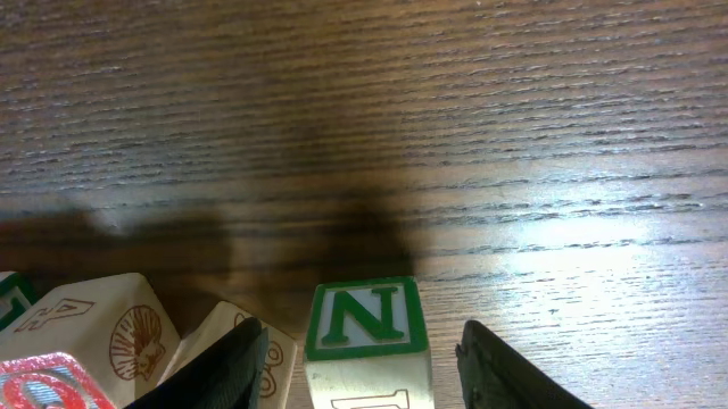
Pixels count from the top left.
- If someone behind the camera can't find the green-edged block at column 367, row 319, should I say check to the right or left of the brown drawing at column 138, row 350?
= right
- Measuring horizontal pixel position from the image's left edge, is the light-wood block at column 367, row 347 nearer to that edge than the brown drawing at column 138, row 350?
= no
